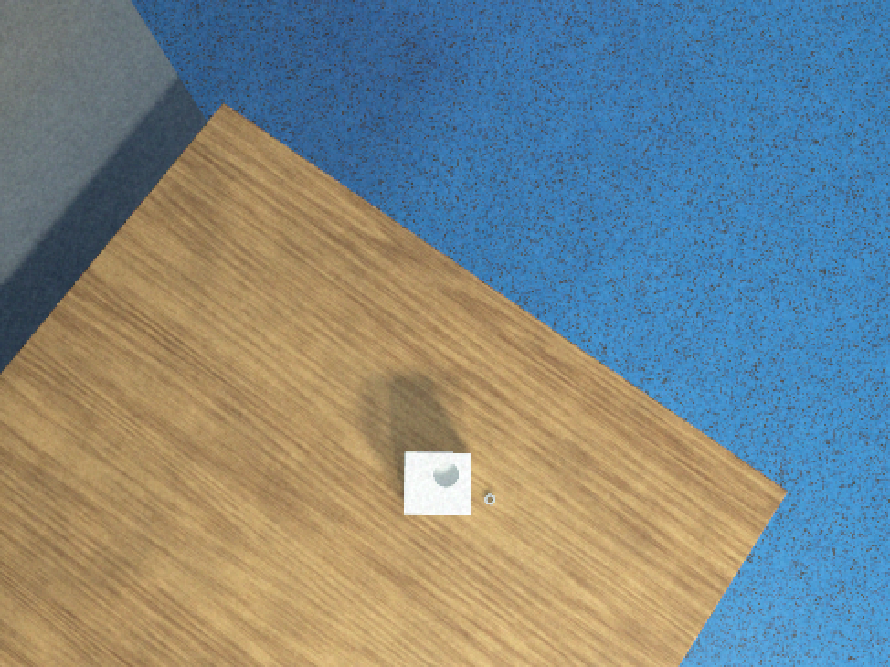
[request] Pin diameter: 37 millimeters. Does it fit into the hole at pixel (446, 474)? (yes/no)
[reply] no
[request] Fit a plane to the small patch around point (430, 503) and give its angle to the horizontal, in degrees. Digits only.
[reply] 0
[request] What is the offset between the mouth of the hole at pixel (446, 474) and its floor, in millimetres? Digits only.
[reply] 11
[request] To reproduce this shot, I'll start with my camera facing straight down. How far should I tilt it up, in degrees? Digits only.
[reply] 11
